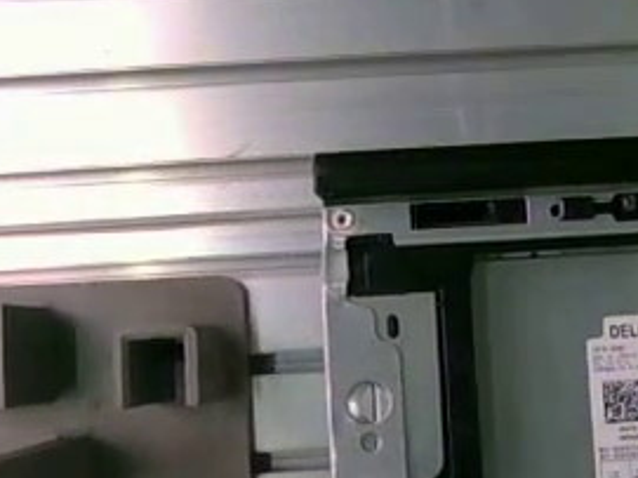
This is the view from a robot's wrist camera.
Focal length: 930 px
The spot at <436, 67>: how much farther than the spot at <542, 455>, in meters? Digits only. 0.176
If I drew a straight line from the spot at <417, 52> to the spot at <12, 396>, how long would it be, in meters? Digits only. 0.207
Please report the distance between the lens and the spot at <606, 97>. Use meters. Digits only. 0.380
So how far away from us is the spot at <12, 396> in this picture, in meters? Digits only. 0.356
